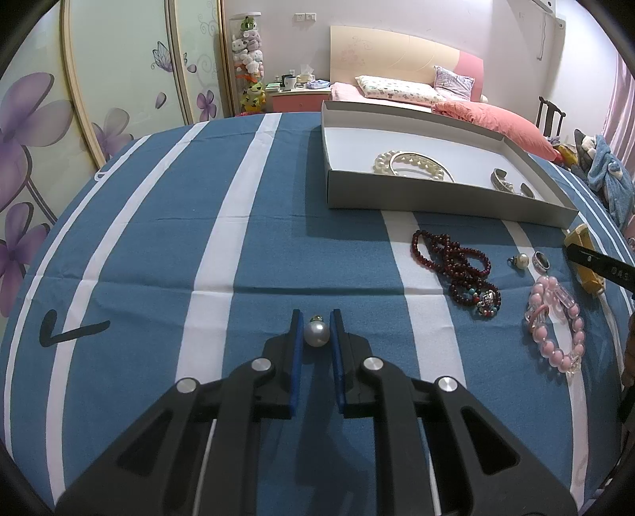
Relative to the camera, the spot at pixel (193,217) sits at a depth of 184 millimeters.
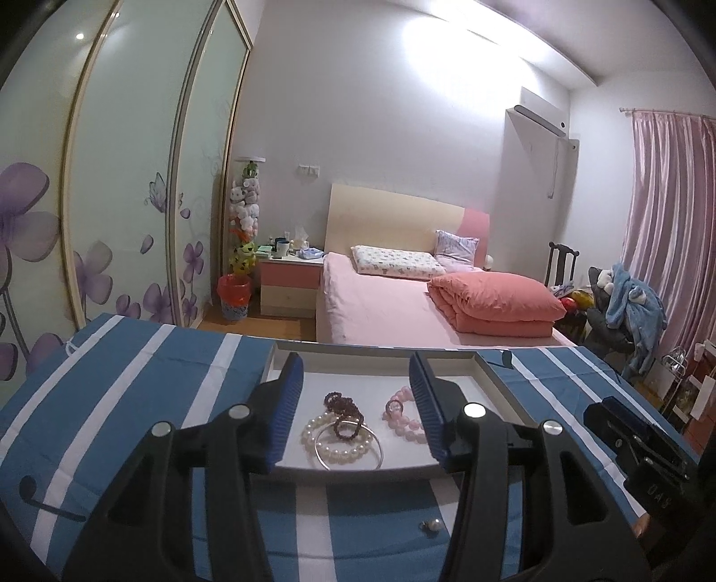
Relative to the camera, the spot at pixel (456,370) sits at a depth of 414 millimeters.
